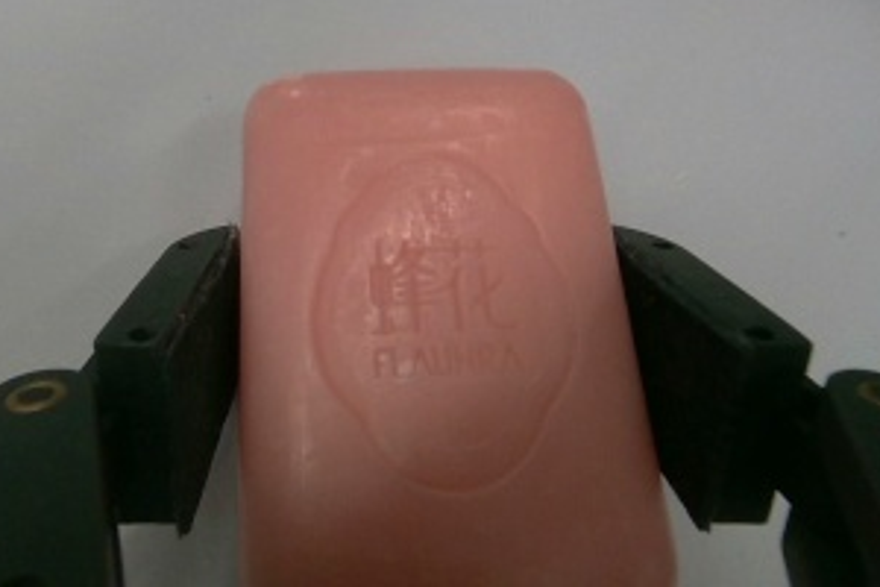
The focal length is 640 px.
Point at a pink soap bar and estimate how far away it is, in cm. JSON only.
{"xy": [450, 459], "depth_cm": 7.0}
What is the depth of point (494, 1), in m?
0.134
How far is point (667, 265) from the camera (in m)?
0.082
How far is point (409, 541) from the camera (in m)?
0.068
